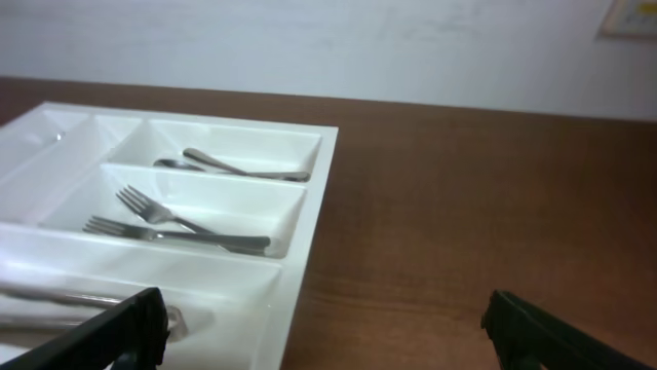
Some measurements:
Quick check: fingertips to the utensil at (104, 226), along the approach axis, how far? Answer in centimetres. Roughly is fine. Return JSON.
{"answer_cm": 23}
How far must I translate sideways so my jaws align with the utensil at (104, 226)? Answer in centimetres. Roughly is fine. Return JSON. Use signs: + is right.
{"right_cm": -24}
